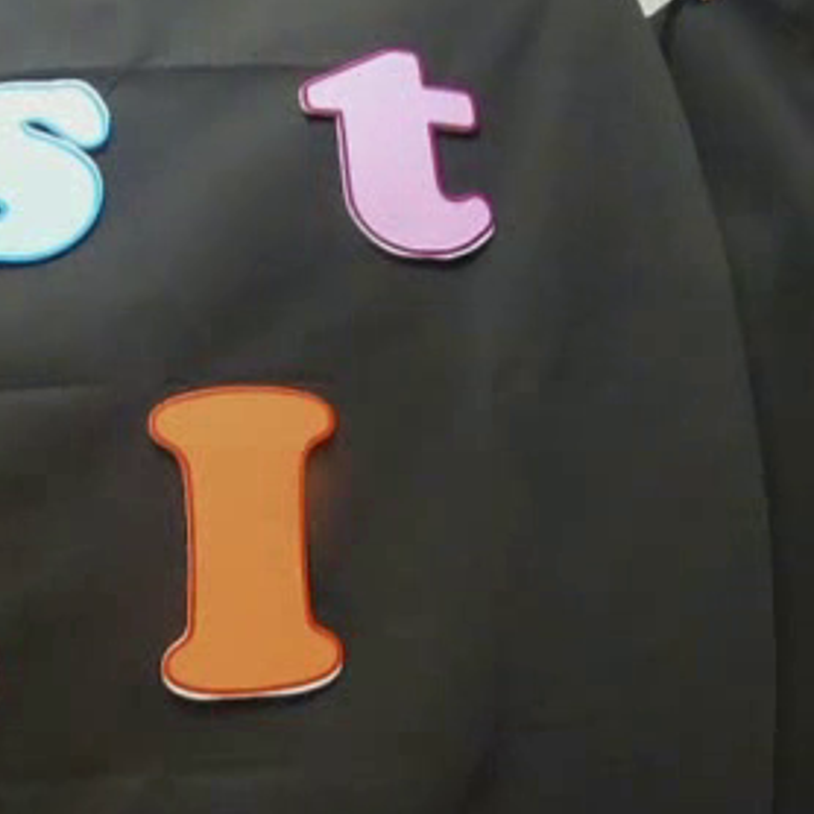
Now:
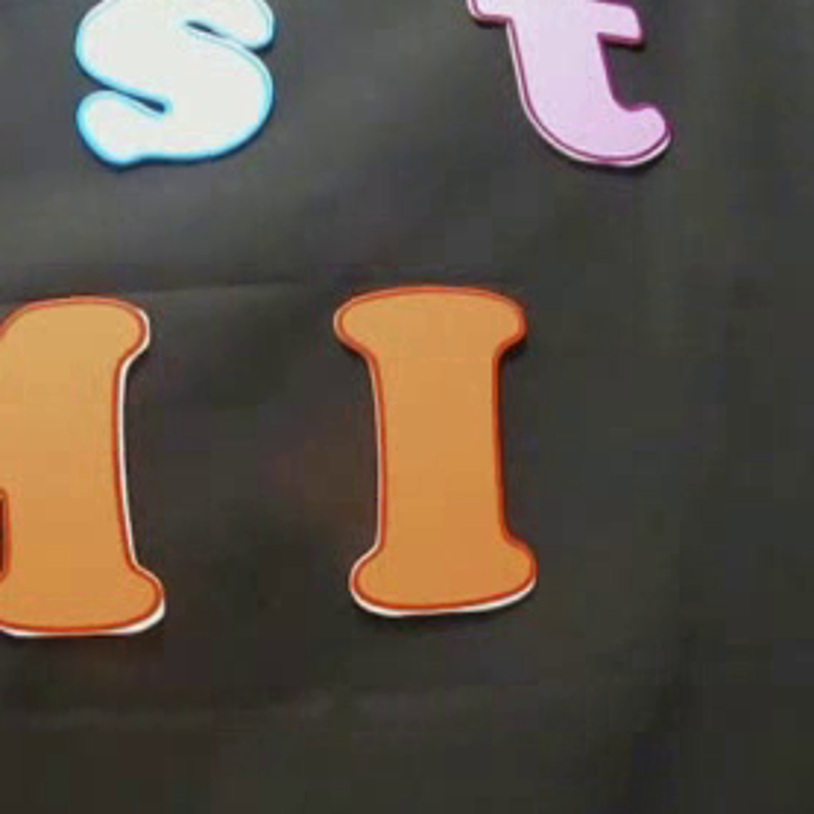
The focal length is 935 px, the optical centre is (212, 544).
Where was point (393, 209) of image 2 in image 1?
[212, 309]
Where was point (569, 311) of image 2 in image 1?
[382, 405]
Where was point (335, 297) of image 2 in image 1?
[151, 397]
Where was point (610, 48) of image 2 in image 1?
[441, 137]
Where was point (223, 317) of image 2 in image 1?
[45, 418]
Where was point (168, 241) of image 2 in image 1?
out of view
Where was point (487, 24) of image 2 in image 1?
[317, 118]
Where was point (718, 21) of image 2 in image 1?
[559, 103]
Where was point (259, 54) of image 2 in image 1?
[92, 154]
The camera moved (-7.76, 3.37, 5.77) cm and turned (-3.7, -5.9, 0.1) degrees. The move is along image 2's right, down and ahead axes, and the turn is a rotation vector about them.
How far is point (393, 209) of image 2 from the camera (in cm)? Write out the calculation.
Match in image 1: (212, 309)
Lens distortion: too large to triangulate
Depth ≈ 78.9 cm
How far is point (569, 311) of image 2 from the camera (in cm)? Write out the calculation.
Match in image 1: (382, 405)
Lens distortion: too large to triangulate
Depth ≈ 78.2 cm
